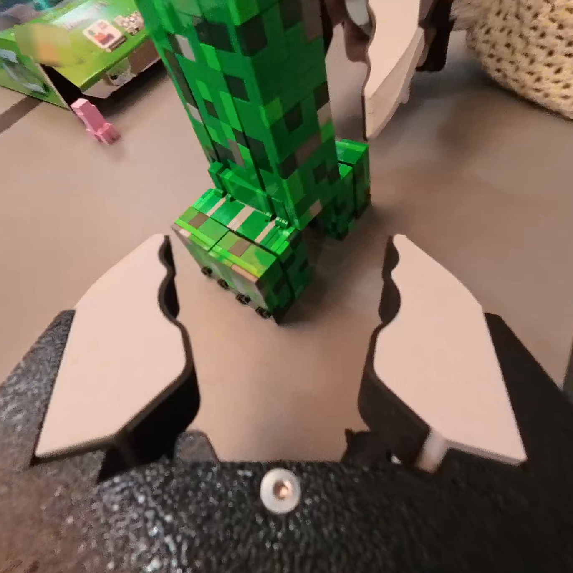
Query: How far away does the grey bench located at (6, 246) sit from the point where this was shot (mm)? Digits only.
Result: 273
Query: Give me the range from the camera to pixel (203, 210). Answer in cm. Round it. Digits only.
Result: 18
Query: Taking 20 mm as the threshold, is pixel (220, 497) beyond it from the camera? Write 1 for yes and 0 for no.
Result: 1
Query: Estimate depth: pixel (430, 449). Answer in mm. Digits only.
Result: 66
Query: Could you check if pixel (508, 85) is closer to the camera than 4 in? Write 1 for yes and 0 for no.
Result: 0
